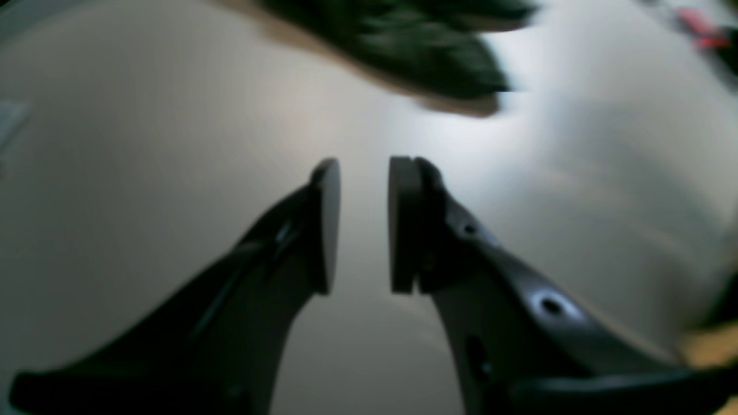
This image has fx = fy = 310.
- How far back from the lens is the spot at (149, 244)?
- 8.1 inches
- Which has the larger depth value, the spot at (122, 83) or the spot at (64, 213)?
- The spot at (122, 83)
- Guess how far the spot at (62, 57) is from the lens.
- 10.4 inches
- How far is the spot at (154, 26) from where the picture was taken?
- 11.8 inches
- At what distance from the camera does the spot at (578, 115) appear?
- 13.6 inches
